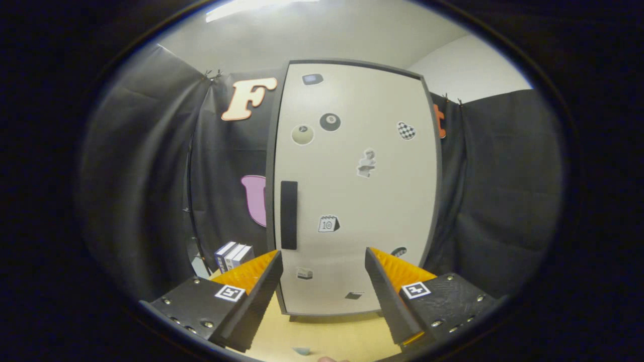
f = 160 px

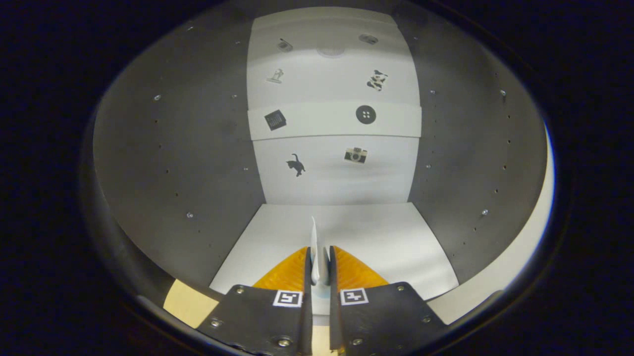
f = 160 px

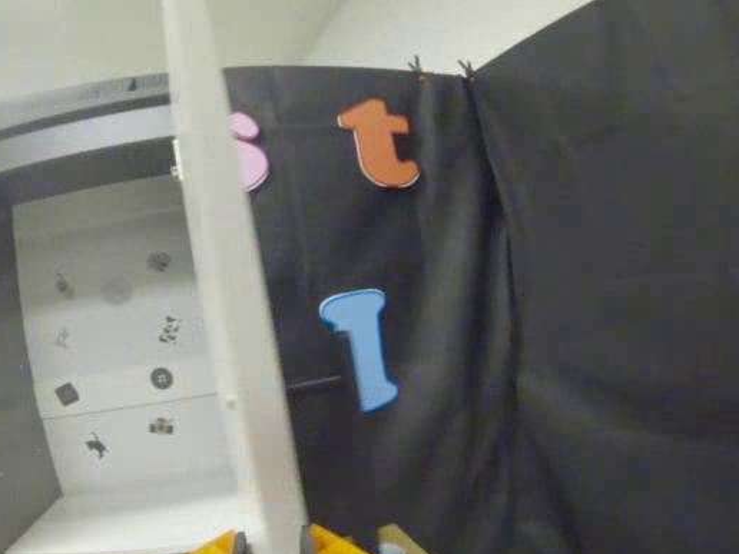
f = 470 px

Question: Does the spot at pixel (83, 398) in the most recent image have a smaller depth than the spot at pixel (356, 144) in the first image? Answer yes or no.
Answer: No

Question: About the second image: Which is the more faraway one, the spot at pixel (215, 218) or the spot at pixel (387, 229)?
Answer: spot at pixel (387, 229)

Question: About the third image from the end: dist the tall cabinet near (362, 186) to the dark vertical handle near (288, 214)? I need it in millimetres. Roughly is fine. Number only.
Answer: 156

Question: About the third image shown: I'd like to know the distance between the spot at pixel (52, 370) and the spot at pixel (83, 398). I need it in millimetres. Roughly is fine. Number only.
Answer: 79

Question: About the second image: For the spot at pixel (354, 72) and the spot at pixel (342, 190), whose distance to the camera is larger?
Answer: spot at pixel (342, 190)

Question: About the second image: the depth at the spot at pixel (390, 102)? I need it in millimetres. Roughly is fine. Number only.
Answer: 247

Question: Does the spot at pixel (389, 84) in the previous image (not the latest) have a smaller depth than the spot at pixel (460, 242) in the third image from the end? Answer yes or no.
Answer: Yes

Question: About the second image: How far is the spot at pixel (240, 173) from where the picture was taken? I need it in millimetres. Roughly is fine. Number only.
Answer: 263

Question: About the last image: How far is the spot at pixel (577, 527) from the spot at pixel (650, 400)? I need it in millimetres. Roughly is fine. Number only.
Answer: 378

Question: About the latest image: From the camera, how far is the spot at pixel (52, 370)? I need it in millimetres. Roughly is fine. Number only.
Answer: 628

